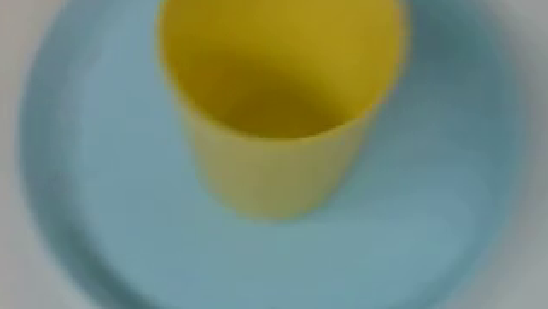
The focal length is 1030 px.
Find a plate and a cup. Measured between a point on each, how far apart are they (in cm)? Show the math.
Plate: at (217, 284), depth: about 40.5 cm
Cup: at (280, 16), depth: about 38.6 cm
Offset across the image: about 10.4 cm
Depth offset = 40.5 - 38.6 = 1.9 cm
Distance = sqrt(offset across the image^2 + depth offset^2) = sqrt(10.4^2 + 1.9^2) = 10.6 cm
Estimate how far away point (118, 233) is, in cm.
41.0
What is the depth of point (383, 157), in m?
0.42
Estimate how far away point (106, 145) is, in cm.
42.0
